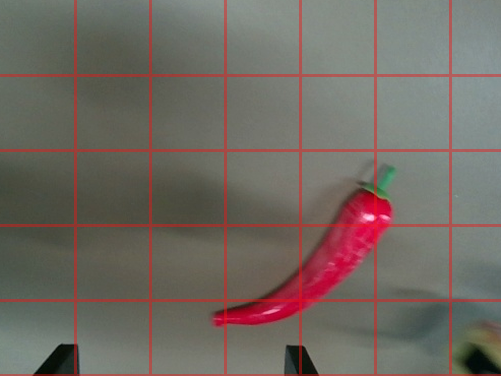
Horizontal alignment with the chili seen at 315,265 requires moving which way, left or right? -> right
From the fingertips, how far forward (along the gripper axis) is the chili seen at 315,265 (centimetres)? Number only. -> 14
